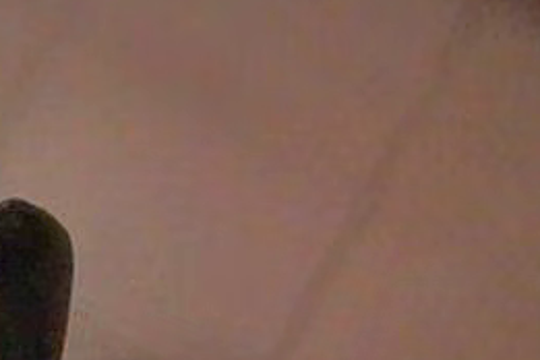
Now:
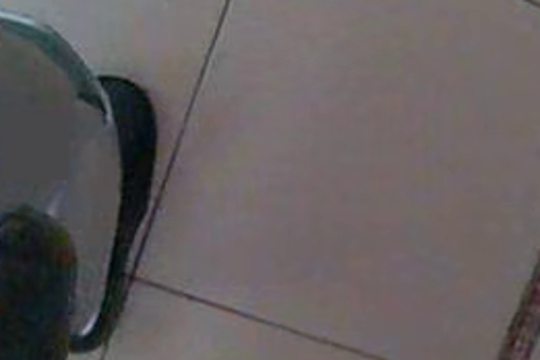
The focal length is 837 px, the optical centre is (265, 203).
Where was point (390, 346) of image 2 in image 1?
out of view
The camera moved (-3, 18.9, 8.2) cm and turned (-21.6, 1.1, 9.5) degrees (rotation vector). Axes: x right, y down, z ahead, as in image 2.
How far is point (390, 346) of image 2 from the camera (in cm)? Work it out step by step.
In image 1: out of view, so can't triangulate
Depth: about 65.3 cm
